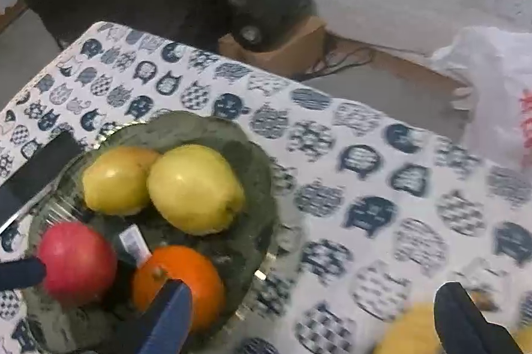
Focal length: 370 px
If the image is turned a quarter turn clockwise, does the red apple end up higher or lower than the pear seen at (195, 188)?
Higher
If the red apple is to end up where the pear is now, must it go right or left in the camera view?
Right
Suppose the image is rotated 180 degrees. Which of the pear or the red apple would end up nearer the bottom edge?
The pear
